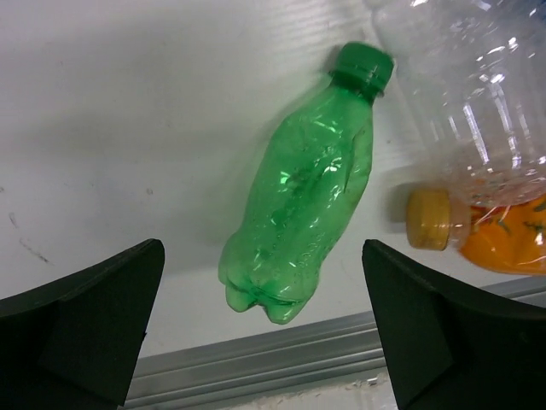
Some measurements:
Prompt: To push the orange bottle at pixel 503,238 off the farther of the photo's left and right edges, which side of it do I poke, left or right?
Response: Right

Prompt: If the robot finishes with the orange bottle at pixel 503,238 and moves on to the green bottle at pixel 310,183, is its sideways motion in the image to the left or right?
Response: Left

